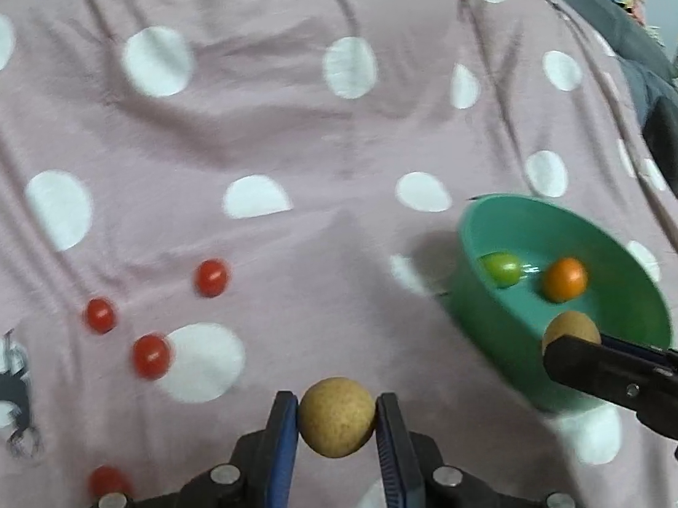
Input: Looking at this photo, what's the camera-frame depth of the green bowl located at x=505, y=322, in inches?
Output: It's roughly 8.3 in from the lens.
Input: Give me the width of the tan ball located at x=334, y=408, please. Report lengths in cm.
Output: Around 2.3 cm across.
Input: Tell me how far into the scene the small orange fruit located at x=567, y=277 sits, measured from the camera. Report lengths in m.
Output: 0.306 m or so.
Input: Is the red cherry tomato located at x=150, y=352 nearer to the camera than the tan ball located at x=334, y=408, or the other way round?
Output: The tan ball is in front.
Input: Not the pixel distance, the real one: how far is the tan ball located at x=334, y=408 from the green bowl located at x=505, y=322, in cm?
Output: Roughly 14.7 cm in a straight line.
